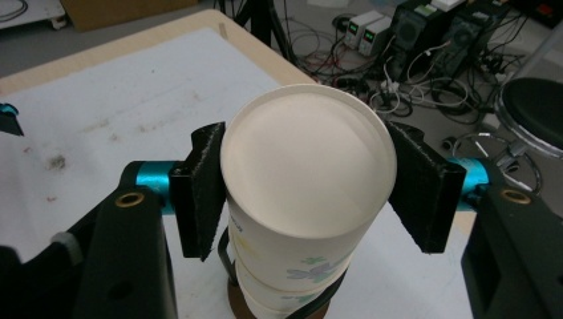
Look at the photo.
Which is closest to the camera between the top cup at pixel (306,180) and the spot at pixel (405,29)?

the top cup at pixel (306,180)

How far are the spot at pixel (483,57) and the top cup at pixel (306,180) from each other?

about 2.03 m

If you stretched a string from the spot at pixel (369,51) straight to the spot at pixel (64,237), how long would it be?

about 1.79 m

